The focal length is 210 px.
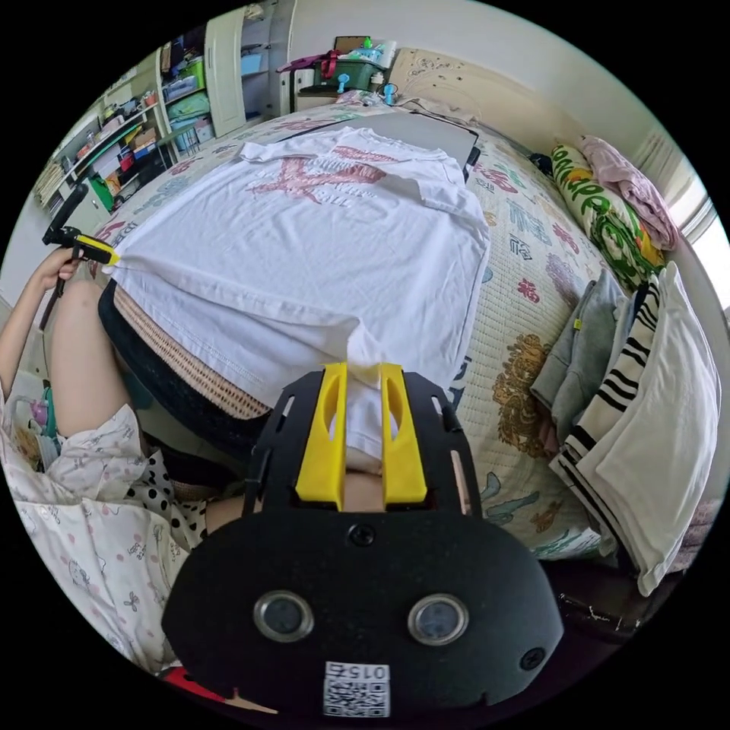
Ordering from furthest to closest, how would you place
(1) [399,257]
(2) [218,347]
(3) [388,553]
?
(1) [399,257] > (2) [218,347] > (3) [388,553]

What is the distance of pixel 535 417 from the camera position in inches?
12.02

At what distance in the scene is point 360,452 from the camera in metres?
0.284

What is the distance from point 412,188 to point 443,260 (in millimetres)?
202

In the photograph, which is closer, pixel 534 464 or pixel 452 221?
pixel 534 464

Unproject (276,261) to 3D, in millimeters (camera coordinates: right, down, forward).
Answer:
(-142, -179, 306)

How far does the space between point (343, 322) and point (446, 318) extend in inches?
6.59

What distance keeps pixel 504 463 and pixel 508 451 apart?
0.021 meters

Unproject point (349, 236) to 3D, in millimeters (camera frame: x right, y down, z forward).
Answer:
(-26, -237, 334)

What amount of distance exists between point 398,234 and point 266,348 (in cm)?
30.6

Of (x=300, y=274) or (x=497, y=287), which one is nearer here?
(x=300, y=274)

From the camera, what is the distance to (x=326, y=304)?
29.6cm

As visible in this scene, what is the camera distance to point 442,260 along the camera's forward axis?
13.98 inches

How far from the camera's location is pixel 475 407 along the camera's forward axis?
11.93 inches

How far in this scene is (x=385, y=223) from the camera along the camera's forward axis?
35.2 centimetres

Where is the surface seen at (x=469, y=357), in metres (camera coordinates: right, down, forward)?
(0.170, -0.024, 0.323)

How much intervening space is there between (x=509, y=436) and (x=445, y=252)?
35.4cm

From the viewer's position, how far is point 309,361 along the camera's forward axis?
27.6 cm

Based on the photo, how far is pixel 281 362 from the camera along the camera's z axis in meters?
0.274

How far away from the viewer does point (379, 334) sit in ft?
0.969

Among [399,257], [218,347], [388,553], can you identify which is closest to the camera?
[388,553]

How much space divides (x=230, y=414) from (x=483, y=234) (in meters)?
0.624

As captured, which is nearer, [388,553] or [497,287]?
[388,553]
